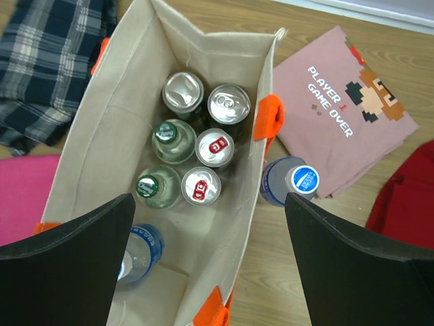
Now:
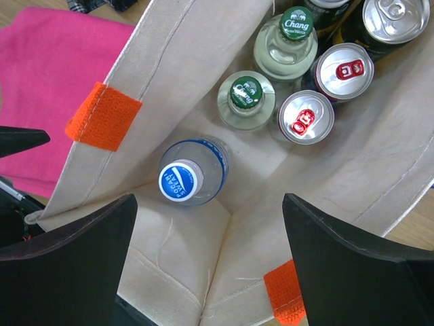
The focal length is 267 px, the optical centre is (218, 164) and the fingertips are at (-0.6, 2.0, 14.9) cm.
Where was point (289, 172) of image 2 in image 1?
[217, 226]
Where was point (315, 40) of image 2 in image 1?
[190, 132]
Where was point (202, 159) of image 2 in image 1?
[130, 244]
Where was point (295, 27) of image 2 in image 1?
[165, 135]
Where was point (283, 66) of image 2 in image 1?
[174, 156]
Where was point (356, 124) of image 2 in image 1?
[241, 178]
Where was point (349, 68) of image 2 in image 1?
[217, 144]
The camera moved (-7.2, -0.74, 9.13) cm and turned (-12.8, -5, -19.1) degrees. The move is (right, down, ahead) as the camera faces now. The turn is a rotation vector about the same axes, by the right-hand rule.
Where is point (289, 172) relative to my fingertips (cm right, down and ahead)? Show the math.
Same point in image 1: (217, 226)
Lens distortion: small
Without the rotation = (217, 226) rotated by (12.8, 5, 19.1) degrees = (230, 167)
Disparity in x = 230 − 289 = -59 px
Pixels from centre = 230 − 218 = 12 px
Depth = (focal length × move right − pixels from centre × move ahead) / disparity = (267 × (-7.2) − 12 × 9.13) / (-59) = (-1922.4 − 109.56) / (-59) = -2031.96 / (-59) = 34.4 cm
Right of the camera = (x − centre x) × depth / focal length = (289 − 218) × 34.4 / 267 = 9.1 cm
Down from the camera = (y − centre y) × depth / focal length = (172 − 164) × 34.4 / 267 = 1.0 cm
Offset = (right, down, depth) − fingertips = (9.1, 1.0, 34.4) − (-0.6, 2.0, 14.9) = (9.7, -1.0, 19.5) cm
Between the fingers? no
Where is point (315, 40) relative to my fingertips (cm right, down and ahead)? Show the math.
Same point in image 1: (190, 132)
Lens distortion: small
Without the rotation = (190, 132) rotated by (12.8, 5, 19.1) degrees = (235, 66)
Disparity in x = 235 − 315 = -80 px
Pixels from centre = 235 − 218 = 17 px
Depth = (focal length × move right − pixels from centre × move ahead) / disparity = (267 × (-7.2) − 17 × 9.13) / (-80) = (-1922.4 − 155.21) / (-80) = -2077.61 / (-80) = 26.0 cm
Right of the camera = (x − centre x) × depth / focal length = (315 − 218) × 26.0 / 267 = 9.4 cm
Down from the camera = (y − centre y) × depth / focal length = (40 − 164) × 26.0 / 267 = -12.1 cm
Offset = (right, down, depth) − fingertips = (9.4, -12.1, 26.0) − (-0.6, 2.0, 14.9) = (10.0, -14.1, 11.1) cm
Between the fingers? no
